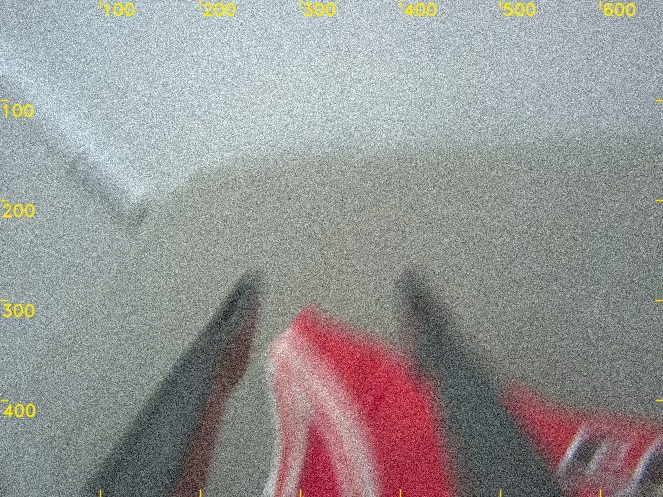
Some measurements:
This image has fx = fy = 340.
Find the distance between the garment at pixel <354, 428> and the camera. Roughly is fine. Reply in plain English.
Its depth is about 0.16 metres.
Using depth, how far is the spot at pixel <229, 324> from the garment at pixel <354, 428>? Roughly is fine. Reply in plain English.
Best guess: 0.10 metres.
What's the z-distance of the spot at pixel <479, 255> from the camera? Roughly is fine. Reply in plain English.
Approximately 0.25 metres.
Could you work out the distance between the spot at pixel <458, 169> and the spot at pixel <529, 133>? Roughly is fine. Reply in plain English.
About 0.21 metres.
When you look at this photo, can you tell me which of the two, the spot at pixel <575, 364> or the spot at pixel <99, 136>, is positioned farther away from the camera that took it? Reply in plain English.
The spot at pixel <99, 136> is deeper.
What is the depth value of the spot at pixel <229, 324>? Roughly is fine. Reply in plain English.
Close to 0.09 metres.
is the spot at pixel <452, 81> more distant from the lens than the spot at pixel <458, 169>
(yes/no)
Yes.
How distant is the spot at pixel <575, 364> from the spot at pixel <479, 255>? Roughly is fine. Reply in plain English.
They're about 0.10 metres apart.
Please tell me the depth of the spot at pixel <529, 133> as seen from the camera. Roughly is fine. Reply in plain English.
Its depth is about 0.46 metres.
